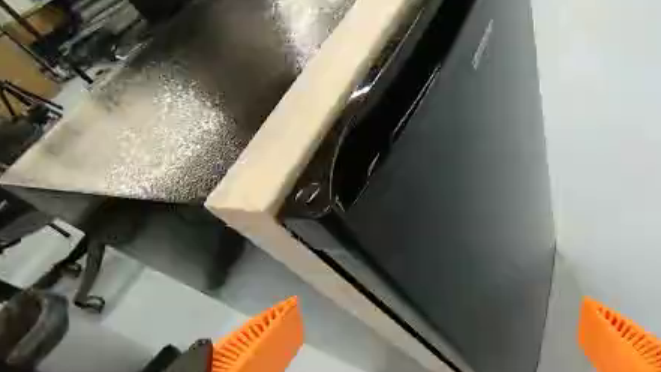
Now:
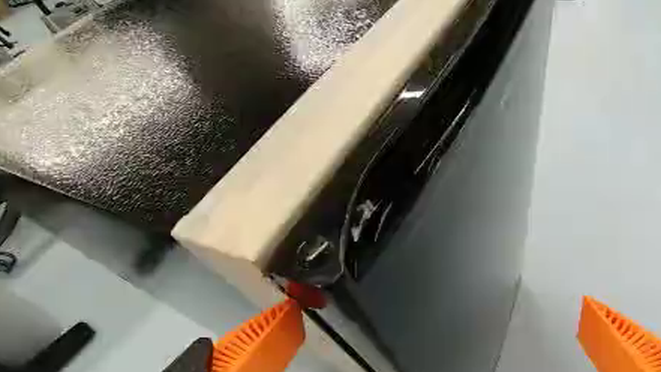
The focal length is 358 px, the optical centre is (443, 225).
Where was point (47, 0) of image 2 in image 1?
[88, 71]
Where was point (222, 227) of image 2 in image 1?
[240, 191]
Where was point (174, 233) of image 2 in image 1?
[206, 204]
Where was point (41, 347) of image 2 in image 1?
[136, 371]
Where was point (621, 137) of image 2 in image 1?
[642, 85]
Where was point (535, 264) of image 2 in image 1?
[569, 228]
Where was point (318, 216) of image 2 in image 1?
[312, 169]
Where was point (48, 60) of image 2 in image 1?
[96, 105]
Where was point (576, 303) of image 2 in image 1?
[616, 259]
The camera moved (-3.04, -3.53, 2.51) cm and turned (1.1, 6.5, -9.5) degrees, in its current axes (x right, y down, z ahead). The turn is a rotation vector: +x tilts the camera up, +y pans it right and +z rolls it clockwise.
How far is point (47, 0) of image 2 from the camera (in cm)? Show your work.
Match in image 1: (88, 71)
Lens distortion: too large to triangulate
Depth by eye ~ 296.7 cm
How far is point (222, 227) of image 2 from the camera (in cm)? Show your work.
Match in image 1: (240, 191)
Lens distortion: small
Corrected for the turn = (240, 191) rotated by (-1.1, -6.5, 9.5) degrees = (192, 157)
Disparity in y = 157 - 227 = -70 px
Pixels from centre = 157 - 225 = -68 px
Depth = (focal length * move down - pixels from centre * move ahead) / disparity = (358 * (-3.53) - (-68) * 2.51) / (-70) = (-1263.74 - (-170.68)) / (-70) = -1093.06 / (-70) = 15.6 cm
